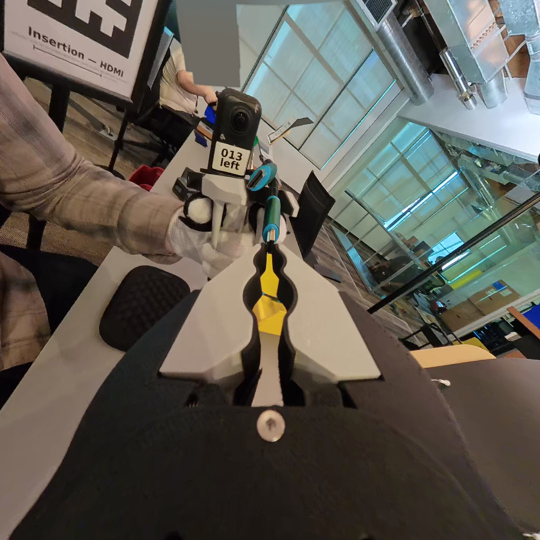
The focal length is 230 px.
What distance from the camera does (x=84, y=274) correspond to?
44.0cm

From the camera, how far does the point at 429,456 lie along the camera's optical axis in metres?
0.045

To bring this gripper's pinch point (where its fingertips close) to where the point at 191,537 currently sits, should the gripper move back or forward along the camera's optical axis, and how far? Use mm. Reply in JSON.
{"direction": "back", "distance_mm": 116}

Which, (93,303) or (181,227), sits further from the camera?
(93,303)

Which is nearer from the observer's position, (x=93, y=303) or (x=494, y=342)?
(x=93, y=303)

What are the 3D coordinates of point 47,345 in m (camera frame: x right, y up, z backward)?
(-0.293, -0.100, -0.299)

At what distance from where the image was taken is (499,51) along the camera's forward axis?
98.28 inches

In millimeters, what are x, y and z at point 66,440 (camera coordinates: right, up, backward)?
(-230, -192, -256)

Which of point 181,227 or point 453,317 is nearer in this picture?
point 181,227

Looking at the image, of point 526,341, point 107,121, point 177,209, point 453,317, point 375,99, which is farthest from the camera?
point 453,317

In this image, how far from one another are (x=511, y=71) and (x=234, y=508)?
4.949 metres

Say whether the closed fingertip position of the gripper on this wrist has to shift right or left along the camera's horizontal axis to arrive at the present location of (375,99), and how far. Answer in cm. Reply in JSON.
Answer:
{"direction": "right", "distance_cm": 210.8}

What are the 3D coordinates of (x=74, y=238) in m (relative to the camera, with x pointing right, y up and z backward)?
(-1.058, 0.171, -1.227)

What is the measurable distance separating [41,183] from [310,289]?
0.422 m

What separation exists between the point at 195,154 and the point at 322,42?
14.447 feet

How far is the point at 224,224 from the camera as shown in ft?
0.748

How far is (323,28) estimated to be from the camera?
3.777m

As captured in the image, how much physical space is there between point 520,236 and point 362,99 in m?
3.854

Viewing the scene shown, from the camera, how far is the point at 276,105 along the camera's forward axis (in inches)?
173.54

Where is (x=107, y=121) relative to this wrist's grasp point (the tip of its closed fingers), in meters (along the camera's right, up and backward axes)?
(-1.615, 1.458, -2.092)

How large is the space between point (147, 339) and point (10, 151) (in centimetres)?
38.5

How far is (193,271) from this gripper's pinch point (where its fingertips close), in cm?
44.9

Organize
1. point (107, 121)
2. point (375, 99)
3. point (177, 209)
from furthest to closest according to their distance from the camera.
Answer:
point (375, 99) → point (107, 121) → point (177, 209)

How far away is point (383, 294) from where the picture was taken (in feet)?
13.871

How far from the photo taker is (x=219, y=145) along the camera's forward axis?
0.816ft

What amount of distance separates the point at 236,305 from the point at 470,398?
23.42 inches

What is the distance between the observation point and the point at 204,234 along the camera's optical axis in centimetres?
25.5
